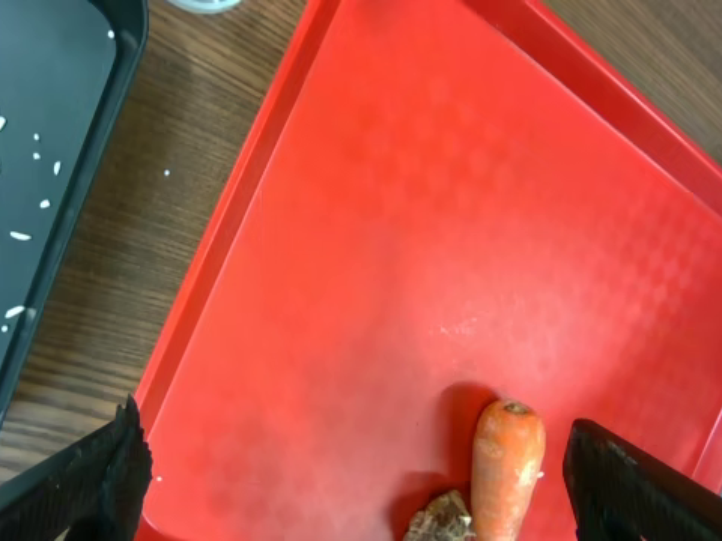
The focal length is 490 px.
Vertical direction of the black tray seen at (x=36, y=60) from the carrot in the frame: up
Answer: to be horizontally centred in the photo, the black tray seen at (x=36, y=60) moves right.
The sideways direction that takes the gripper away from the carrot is left.
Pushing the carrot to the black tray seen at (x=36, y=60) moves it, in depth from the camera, closer
